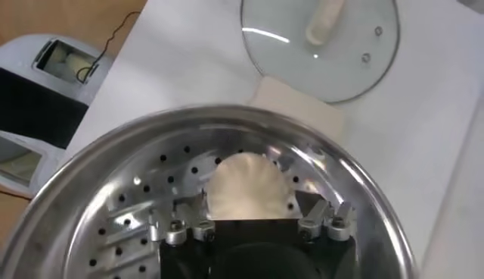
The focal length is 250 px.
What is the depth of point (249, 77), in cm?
41.8
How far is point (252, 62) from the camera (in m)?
0.42
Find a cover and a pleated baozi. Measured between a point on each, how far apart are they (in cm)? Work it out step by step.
Cover: pixel (341, 52), depth: about 43.2 cm
Pleated baozi: pixel (243, 184), depth: about 23.3 cm
Offset across the image: about 25.7 cm
Depth offset = 43.2 - 23.3 = 19.9 cm
Straight-line distance = sqrt(offset across the image^2 + depth offset^2) = sqrt(25.7^2 + 19.9^2) = 32.5 cm
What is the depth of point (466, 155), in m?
0.44
